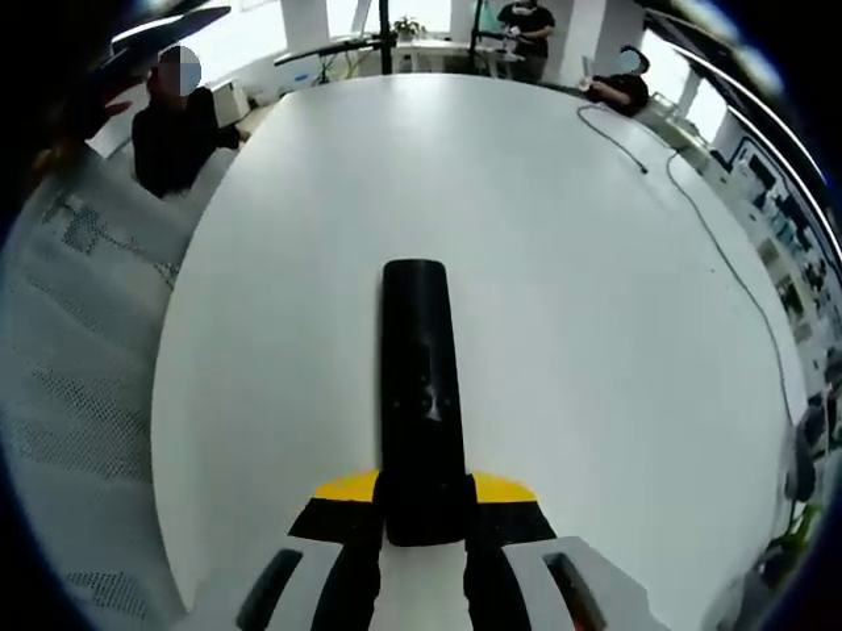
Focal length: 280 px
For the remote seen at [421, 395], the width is 4 cm.
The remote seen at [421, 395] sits 12 cm from the camera.
